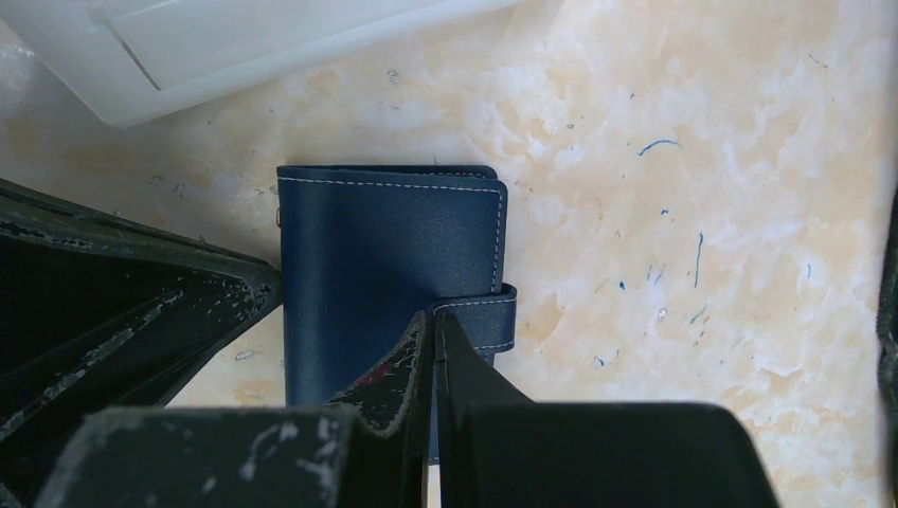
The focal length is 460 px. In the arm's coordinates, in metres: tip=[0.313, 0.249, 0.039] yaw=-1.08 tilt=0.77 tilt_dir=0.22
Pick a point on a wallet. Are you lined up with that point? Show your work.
Wallet: pixel (394, 228)
Where the gripper would land if it went straight down: (422, 303)
Offset right in the image ≈ -0.014 m
Offset up in the image ≈ 0.030 m
Image right, in the arm's axes = (cos(yaw), sin(yaw)) = (cos(-1.08), sin(-1.08)) = (0.471, -0.882)
Image up, in the arm's axes = (-sin(yaw), cos(yaw)) = (0.882, 0.471)
Move = offset right · image right + offset up · image up = -0.014 · (0.471, -0.882) + 0.030 · (0.882, 0.471) = (0.020, 0.026) m
Goal = tip + move = (0.313, 0.249) + (0.020, 0.026) = (0.333, 0.275) m
Length of the move = √(0.020² + 0.026²) = 0.033 m
Lined up (within 0.02 m)? 0.033 ≥ 0.02, so no
